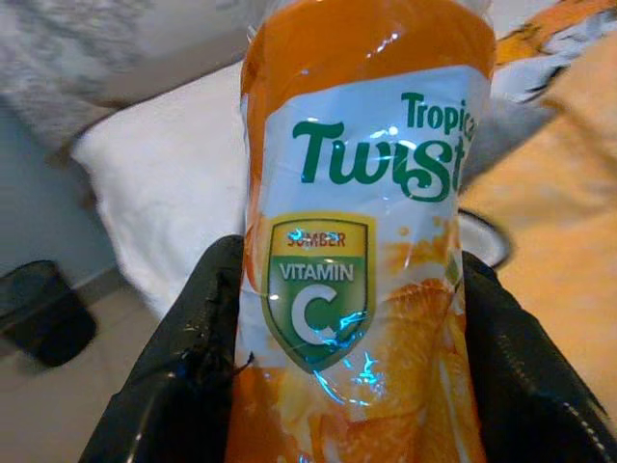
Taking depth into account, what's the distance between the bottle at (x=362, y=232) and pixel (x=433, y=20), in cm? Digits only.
3.6
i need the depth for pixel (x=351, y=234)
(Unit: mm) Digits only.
61
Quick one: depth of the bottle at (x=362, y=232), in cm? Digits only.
6.1
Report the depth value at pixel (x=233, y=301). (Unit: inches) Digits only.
2.8
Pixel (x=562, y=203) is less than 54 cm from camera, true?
Yes.
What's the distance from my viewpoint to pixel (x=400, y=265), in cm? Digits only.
6.0
